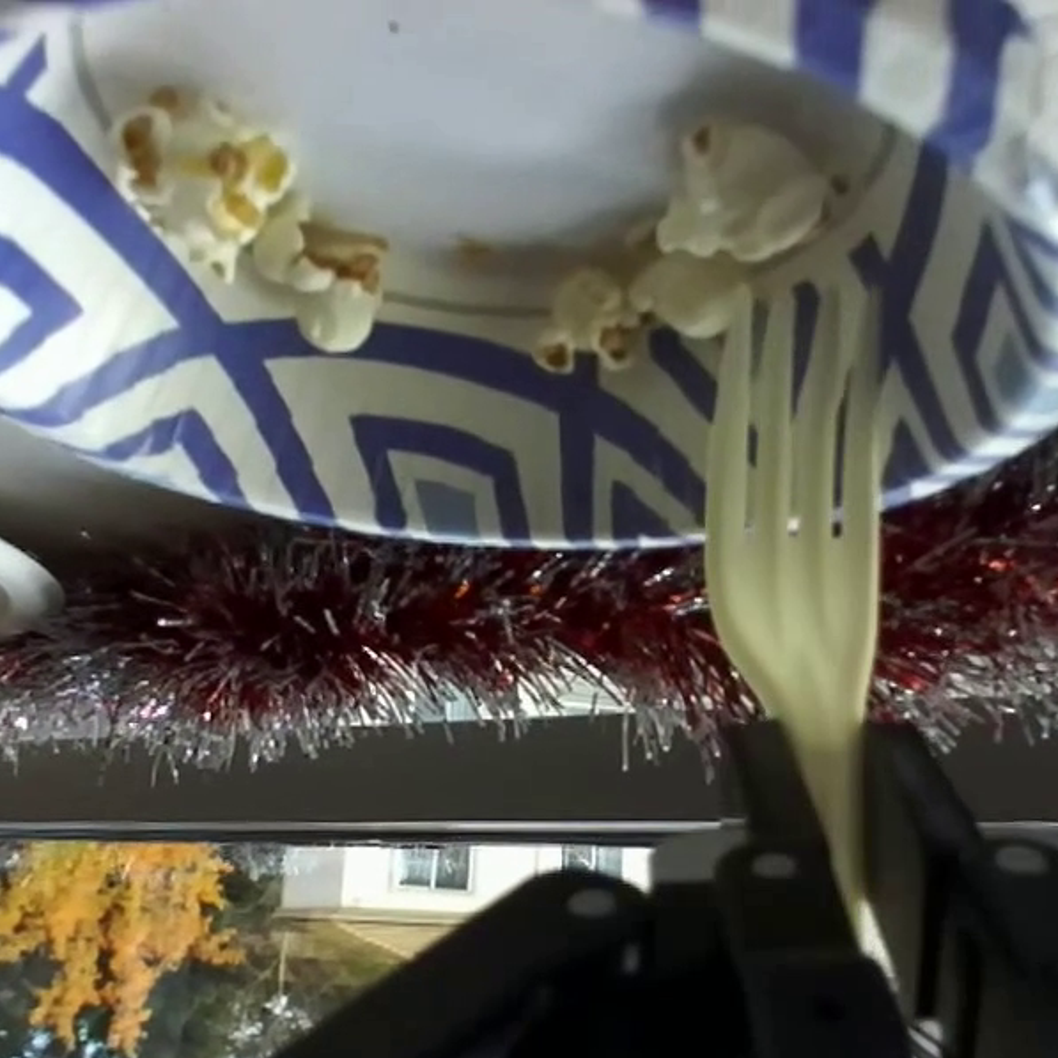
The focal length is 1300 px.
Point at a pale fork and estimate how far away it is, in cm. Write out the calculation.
Position in the image: (796, 585)
Edges: (716, 632), (875, 629)
Size in the image = sqrt((875 - 716)^2 + (632 - 629)^2) = 159 px
True size ≈ 2.1 cm
Depth = focal length * true size / size in the image = 1300 * 2.1 / 159 = 17.2 cm
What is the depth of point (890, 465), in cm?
18.4
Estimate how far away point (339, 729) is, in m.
0.36
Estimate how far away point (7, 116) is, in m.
0.14
